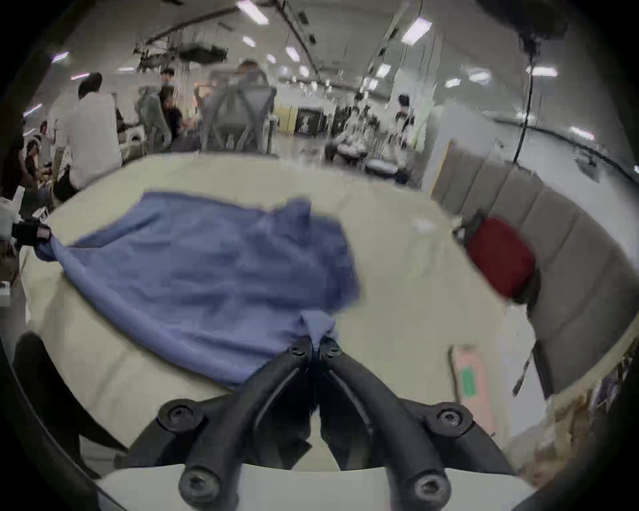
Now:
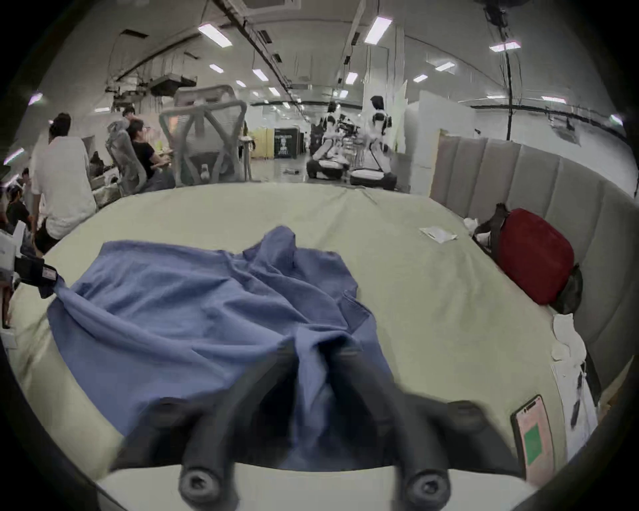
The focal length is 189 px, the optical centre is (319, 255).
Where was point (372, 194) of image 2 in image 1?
[376, 186]
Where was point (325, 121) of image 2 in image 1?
[350, 109]
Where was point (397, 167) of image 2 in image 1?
[413, 163]
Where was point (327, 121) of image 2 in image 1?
[352, 110]
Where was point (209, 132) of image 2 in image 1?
[239, 109]
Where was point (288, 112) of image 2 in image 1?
[314, 92]
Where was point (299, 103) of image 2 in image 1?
[327, 85]
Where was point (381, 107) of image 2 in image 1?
[407, 105]
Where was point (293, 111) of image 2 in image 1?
[320, 91]
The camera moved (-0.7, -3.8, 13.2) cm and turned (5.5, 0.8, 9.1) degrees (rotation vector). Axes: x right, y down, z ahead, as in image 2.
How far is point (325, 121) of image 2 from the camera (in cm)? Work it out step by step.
Match in image 1: (350, 109)
Lens distortion: too large to triangulate
Estimated depth: about 286.9 cm
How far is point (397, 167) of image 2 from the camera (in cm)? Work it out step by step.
Match in image 1: (413, 163)
Lens distortion: too large to triangulate
Estimated depth: about 306.0 cm
